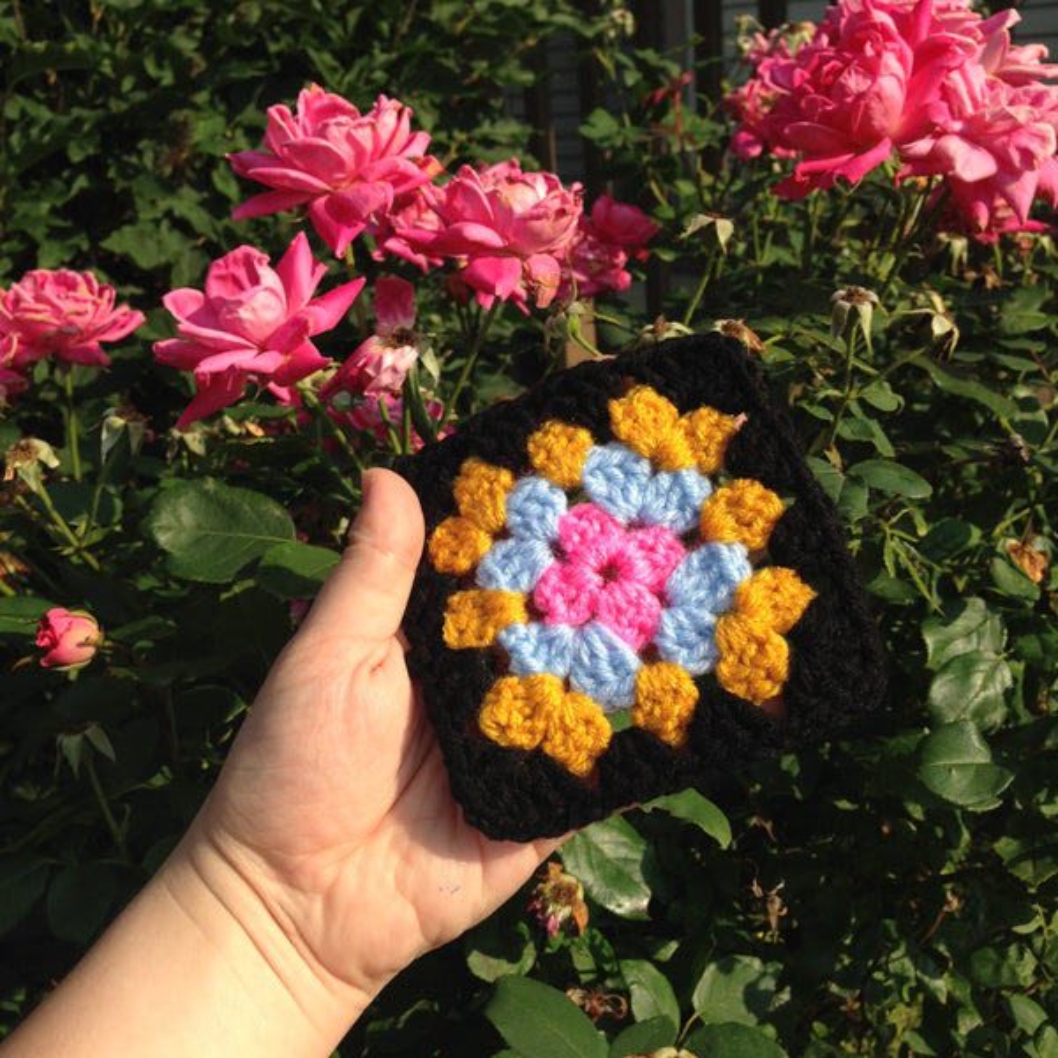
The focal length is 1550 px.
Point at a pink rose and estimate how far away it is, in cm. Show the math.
Position in the image: (337, 164)
Endpoints: (237, 171), (436, 159)
Span in pixels = sqrt((436 - 237)**2 + (171 - 159)**2) = 199 px
Actual span ~ 6.0 cm
Distance from the camera = focal length * actual span / span in pixels = 1550 * 6.0 / 199 = 46.7 cm
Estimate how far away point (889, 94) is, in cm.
47.2
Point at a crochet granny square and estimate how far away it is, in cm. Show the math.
Position in the image: (630, 591)
Endpoints: (471, 820), (764, 390)
Span in pixels = sqrt((764 - 471)**2 + (820 - 390)**2) = 520 px
Actual span ~ 14.5 cm
Distance from the camera = focal length * actual span / span in pixels = 1550 * 14.5 / 520 = 43.2 cm
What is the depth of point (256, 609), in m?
0.477
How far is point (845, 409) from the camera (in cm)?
49.3
